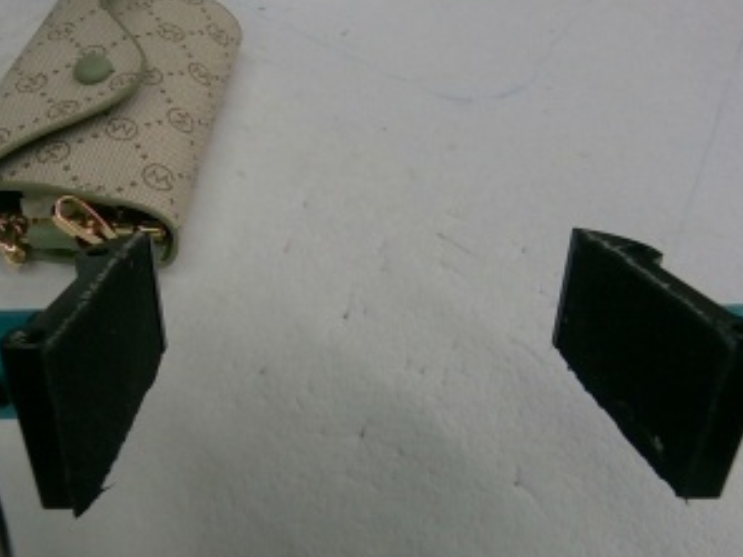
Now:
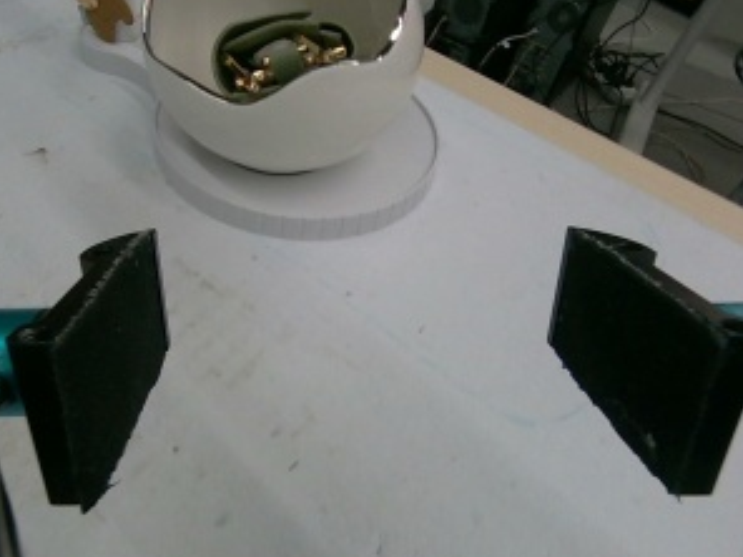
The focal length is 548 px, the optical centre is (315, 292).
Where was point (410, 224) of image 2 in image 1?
out of view
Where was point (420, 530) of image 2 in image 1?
[351, 185]
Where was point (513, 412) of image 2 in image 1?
[448, 93]
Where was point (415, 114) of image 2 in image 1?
out of view
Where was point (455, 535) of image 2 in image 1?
[390, 187]
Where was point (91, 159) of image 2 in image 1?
out of view
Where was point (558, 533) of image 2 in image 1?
[502, 182]
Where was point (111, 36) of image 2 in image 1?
out of view
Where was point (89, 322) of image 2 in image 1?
on the gripper
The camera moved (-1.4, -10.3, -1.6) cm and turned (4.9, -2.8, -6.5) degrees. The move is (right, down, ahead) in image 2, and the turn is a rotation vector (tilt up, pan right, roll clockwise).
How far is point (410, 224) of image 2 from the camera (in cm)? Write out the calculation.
Match in image 1: out of view, so can't triangulate
Depth by eye ≈ 29.5 cm
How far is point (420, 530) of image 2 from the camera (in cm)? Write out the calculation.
Match in image 1: (351, 185)
Lens distortion: small
Corrected for the turn = (351, 185) rotated by (-4.9, 2.8, 6.5) degrees = (387, 239)
Disparity in y = 239 - 530 = -291 px
Pixels from centre = 239 - 292 = -53 px
Depth = (focal length * move down - pixels from centre * move ahead) / disparity = (548 * (-10.3) - (-53) * (-1.6)) / (-291) = (-5644.4 - 84.8) / (-291) = -5729.2 / (-291) = 19.7 cm
